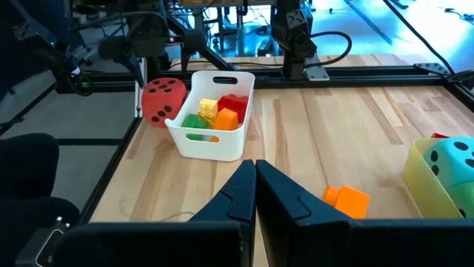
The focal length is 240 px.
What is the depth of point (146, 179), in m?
0.420
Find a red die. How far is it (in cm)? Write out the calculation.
Position in the image: (164, 96)
Edges: (163, 78), (163, 127)
Size in pixels = 127 - 78 = 49 px
Actual size ~ 10.4 cm
Distance = focal length * actual size / size in pixels = 240 * 10.4 / 49 = 50.9 cm
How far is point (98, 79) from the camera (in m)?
0.673
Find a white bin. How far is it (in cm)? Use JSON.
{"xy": [224, 150], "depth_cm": 42.0}
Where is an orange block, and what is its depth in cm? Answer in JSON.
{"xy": [348, 199], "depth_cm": 33.6}
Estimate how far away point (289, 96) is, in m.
0.587
